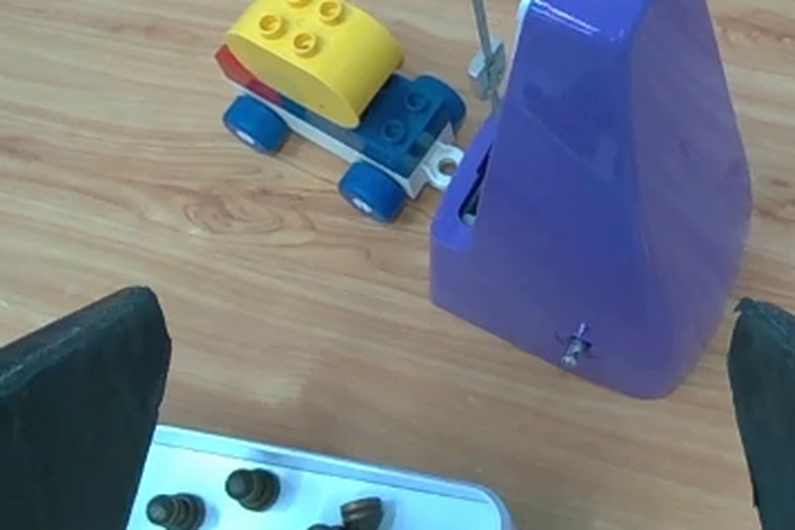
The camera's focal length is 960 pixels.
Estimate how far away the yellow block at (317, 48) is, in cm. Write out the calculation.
Actual span ≈ 5.8 cm
Edges: (252, 5), (378, 89)
Span in pixels = √((378 - 252)² + (89 - 5)²) = 151 px
Distance from the camera = focal length × actual span / span in pixels = 960 × 5.8 / 151 = 36.9 cm
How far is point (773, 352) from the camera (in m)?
0.126
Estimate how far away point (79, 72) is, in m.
0.457
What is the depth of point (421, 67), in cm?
44.0
